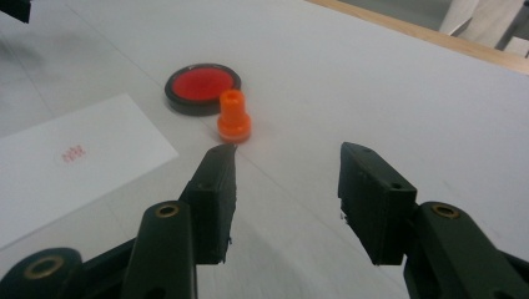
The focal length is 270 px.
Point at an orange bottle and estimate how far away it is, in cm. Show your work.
Location: (233, 122)
Endpoints: (220, 116), (248, 116)
Apparent size = 248 − 220 = 28 px
True size ≈ 2.1 cm
Distance from the camera = focal length × true size / apparent size = 270 × 2.1 / 28 = 20.2 cm
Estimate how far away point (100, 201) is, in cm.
17.5
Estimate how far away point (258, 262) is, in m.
0.15
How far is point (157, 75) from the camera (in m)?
0.28
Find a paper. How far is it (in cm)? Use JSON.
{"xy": [74, 157], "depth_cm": 20.1}
